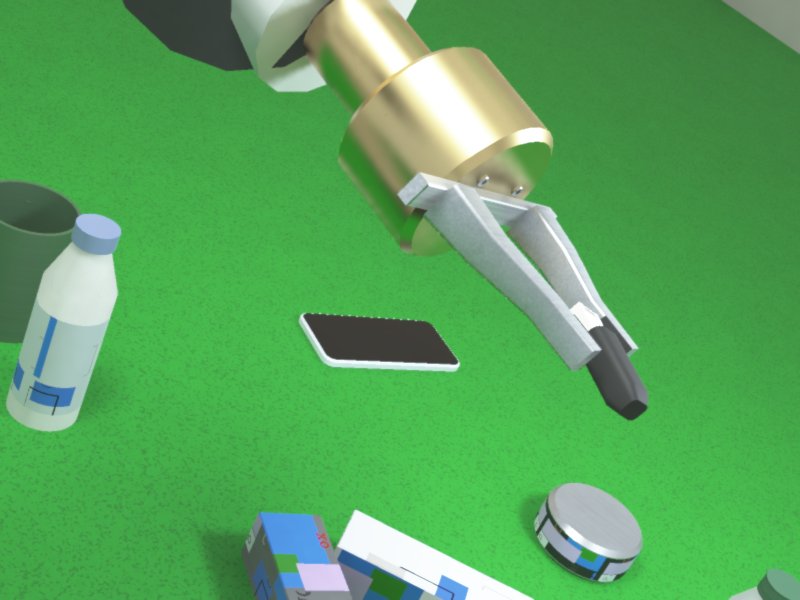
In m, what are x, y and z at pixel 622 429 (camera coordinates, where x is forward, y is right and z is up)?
(1.154, 0.220, -0.128)

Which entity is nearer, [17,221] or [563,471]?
[17,221]

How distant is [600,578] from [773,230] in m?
1.109

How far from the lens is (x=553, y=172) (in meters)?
1.704

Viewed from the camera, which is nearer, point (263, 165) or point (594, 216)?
point (263, 165)

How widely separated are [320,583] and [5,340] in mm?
324

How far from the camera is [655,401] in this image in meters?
1.231

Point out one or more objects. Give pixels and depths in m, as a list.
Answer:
- bottle (66, 328): 0.785 m
- can (588, 532): 0.923 m

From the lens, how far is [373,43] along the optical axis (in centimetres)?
45.3

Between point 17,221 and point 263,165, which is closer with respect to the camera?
point 17,221

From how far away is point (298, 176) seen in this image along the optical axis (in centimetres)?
134.9

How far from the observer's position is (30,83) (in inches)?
50.33

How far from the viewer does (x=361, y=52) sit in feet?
1.486

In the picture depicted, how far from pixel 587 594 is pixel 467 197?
1.936 ft

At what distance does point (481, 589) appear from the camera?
812 mm

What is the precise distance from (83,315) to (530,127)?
1.457 feet

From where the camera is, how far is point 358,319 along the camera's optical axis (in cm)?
111.4

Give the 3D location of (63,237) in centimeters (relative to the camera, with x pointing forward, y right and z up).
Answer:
(86.3, -24.9, 4.6)
